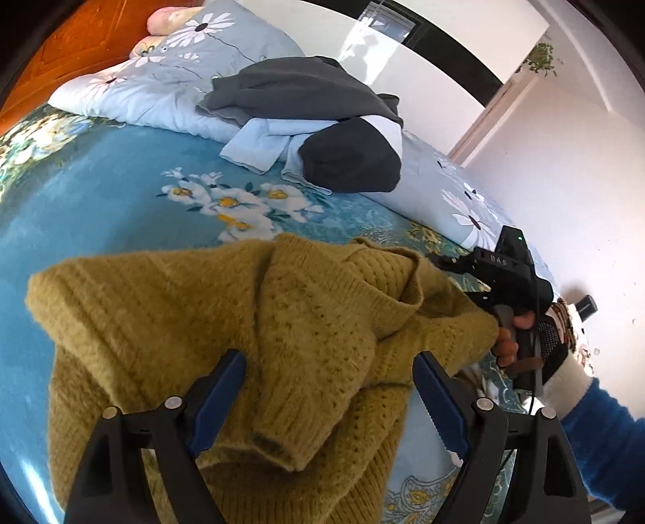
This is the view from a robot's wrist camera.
**Question:** Estimate the camera's range to point (231, 373). (Unit: mm) Format: JSON
**Answer:** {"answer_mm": 94}

**Question:** Estimate the camera's range to point (271, 186). (Unit: mm) Format: JSON
**Answer:** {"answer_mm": 335}

**Question:** Estimate the camera's range to point (423, 89). (Unit: mm) Format: JSON
**Answer:** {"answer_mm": 1181}

**Question:** Estimate the camera's range to point (157, 246). (Unit: mm) Format: JSON
**Answer:** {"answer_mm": 203}

**Question:** Estimate the camera's range to point (412, 86). (Unit: mm) Format: JSON
**Answer:** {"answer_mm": 1177}

**Question:** Estimate the camera's range to point (324, 344). (Unit: mm) Format: JSON
**Answer:** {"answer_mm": 127}

**Question:** What is the distance between point (496, 258) and point (271, 186), measured point to point? (Unit: mm) Format: JSON
**Answer:** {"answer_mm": 311}

